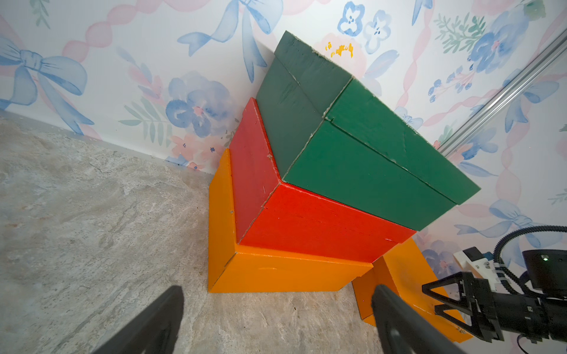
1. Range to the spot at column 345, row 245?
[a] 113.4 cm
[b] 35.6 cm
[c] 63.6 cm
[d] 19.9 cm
[b] 35.6 cm
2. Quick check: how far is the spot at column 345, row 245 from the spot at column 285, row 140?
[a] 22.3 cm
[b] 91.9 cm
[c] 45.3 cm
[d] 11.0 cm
[a] 22.3 cm
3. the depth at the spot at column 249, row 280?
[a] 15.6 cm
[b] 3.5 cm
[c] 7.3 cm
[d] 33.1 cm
[d] 33.1 cm
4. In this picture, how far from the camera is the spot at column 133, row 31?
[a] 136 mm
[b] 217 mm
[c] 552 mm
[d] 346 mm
[d] 346 mm
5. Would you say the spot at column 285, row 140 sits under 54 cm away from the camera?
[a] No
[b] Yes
[b] Yes
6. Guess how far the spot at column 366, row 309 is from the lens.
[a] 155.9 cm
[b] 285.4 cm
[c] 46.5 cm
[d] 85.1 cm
[c] 46.5 cm
